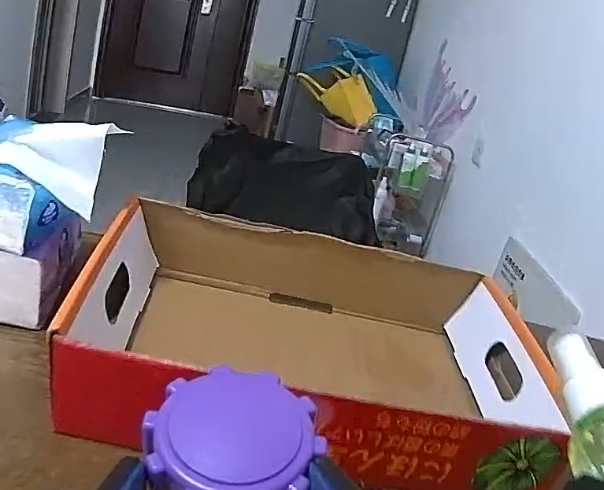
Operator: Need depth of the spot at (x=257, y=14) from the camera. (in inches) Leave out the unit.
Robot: 173.3
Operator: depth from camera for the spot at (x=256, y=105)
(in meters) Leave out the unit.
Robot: 4.217
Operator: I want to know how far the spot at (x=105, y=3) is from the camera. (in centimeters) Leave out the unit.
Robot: 422.3
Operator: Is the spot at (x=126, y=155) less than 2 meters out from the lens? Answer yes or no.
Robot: no
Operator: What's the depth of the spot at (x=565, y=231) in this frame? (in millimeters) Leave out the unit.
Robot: 1312
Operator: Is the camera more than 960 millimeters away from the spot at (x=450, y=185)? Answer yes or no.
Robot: yes
